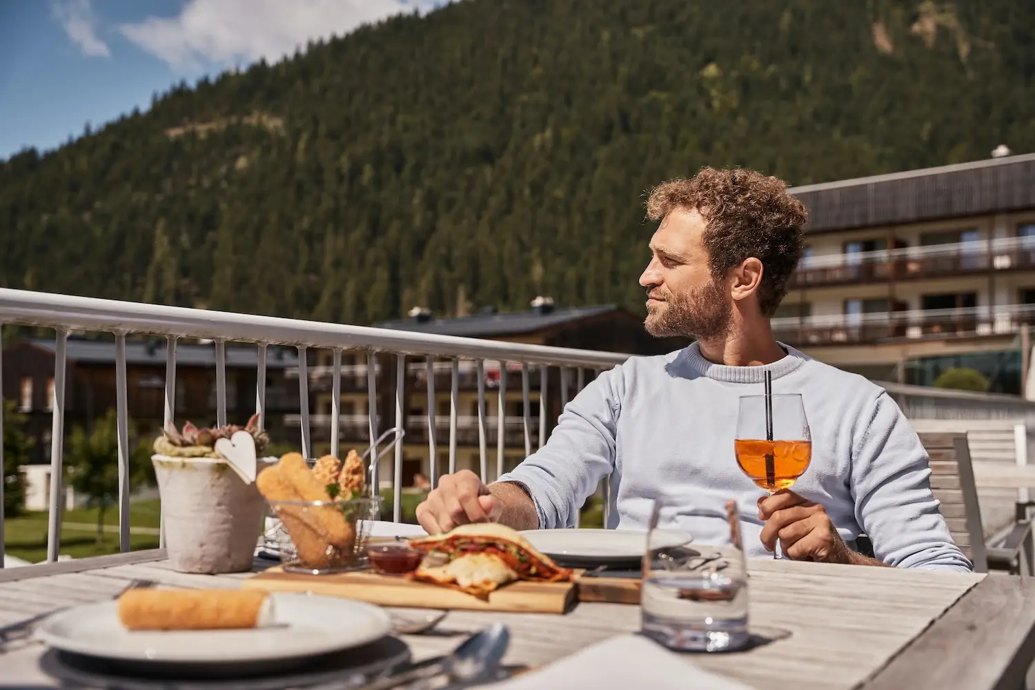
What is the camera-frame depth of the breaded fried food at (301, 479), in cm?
113.2
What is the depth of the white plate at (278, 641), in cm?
80.3
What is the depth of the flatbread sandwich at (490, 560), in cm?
109.3
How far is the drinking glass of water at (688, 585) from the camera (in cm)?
88.4
